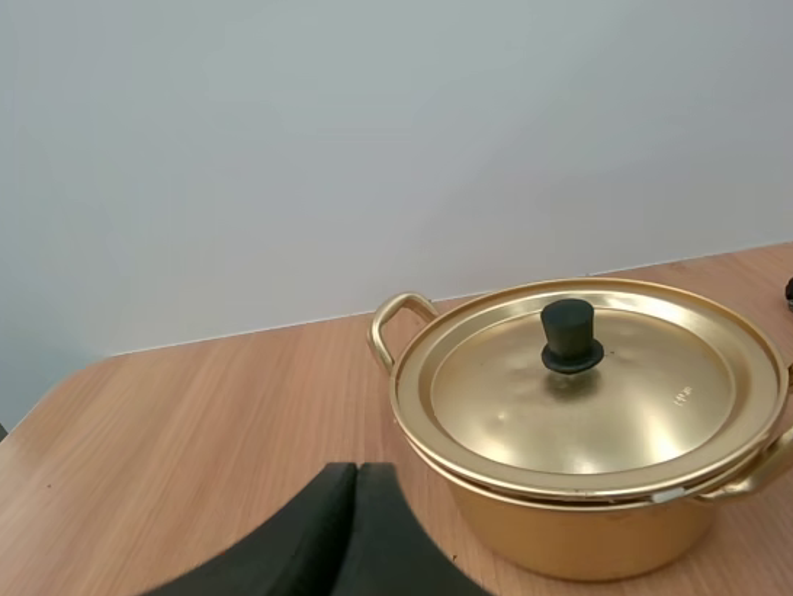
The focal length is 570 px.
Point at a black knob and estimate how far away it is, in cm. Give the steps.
Pixel: (571, 352)
Edge pixels: (571, 299), (573, 372)
Apparent span = sqrt((573 - 571)^2 + (372 - 299)^2) = 73 px
True span: about 3.2 cm
Depth = focal length * true span / apparent span = 570 * 3.2 / 73 = 25.0 cm
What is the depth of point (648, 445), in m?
0.201
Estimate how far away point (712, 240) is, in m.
0.473
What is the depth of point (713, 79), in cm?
41.1
